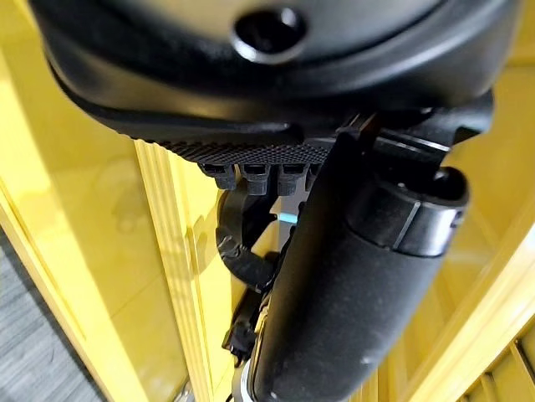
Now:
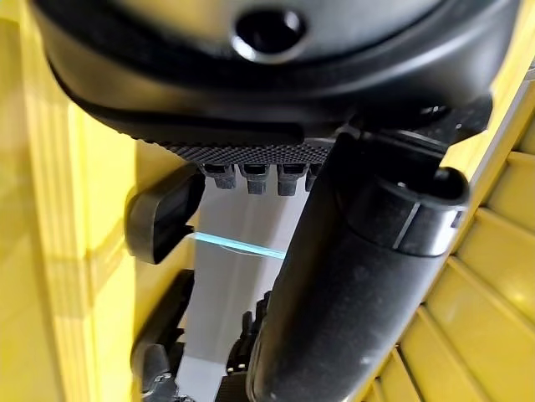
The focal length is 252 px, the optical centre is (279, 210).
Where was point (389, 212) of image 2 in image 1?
on the gripper
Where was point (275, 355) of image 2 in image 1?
on the gripper
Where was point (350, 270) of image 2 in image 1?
on the gripper
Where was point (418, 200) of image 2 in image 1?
on the gripper
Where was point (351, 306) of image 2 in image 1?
on the gripper
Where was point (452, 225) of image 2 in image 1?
on the gripper
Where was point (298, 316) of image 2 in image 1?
on the gripper
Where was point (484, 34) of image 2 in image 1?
on the gripper
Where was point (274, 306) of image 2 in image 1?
on the gripper
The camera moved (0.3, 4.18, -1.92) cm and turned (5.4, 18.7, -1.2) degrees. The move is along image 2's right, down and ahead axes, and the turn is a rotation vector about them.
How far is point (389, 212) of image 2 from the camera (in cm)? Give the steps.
Match in image 1: it moves with the camera, so can't triangulate
Estimated depth ≈ 6.0 cm
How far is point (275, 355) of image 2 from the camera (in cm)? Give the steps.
Match in image 1: it moves with the camera, so can't triangulate
Estimated depth ≈ 8.8 cm
